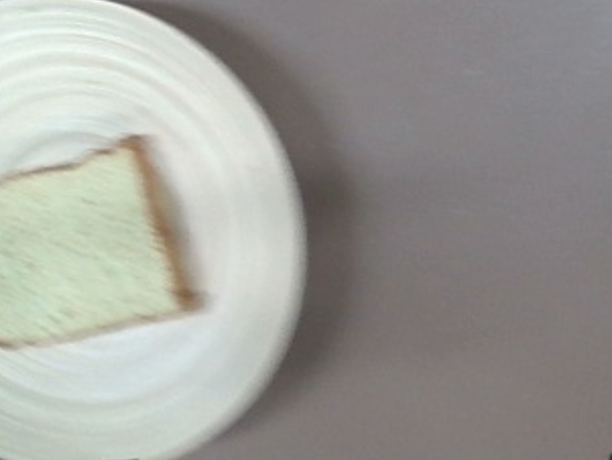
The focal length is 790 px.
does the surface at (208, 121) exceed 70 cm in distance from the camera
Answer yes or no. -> no
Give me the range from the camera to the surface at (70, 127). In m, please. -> 0.516 m
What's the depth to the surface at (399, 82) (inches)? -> 18.9 in
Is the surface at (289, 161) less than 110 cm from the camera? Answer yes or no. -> yes
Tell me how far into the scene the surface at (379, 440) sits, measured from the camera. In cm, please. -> 52.8 cm
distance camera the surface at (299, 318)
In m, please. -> 0.526 m
